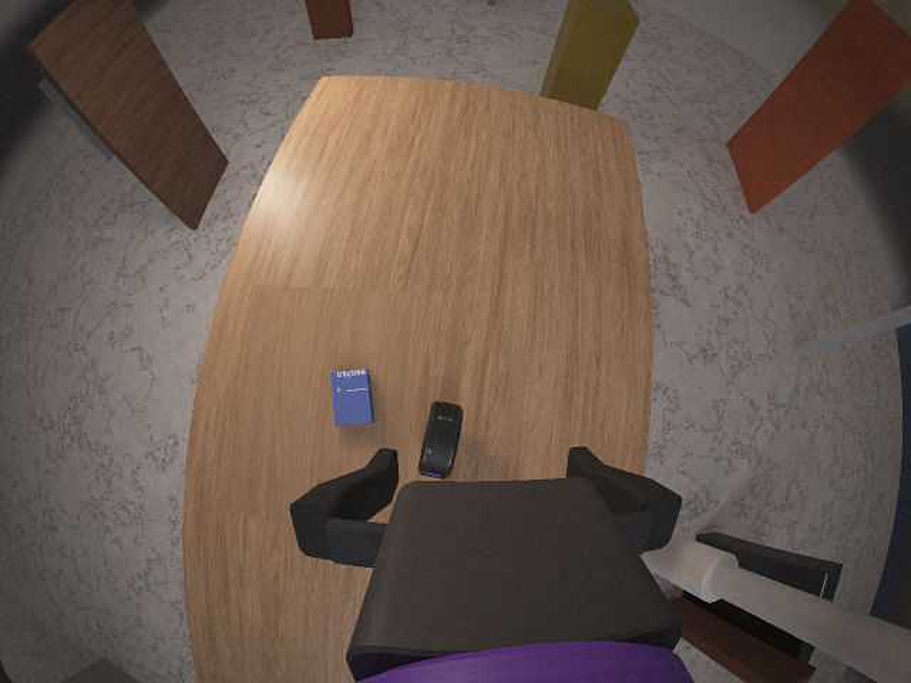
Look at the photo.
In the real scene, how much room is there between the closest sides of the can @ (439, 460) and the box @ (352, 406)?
6 centimeters.

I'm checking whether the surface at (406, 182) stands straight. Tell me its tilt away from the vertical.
90°.

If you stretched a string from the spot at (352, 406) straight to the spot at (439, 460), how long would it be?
13 centimeters.

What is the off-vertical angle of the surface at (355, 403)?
90°.

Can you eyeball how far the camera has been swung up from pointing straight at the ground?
14°.

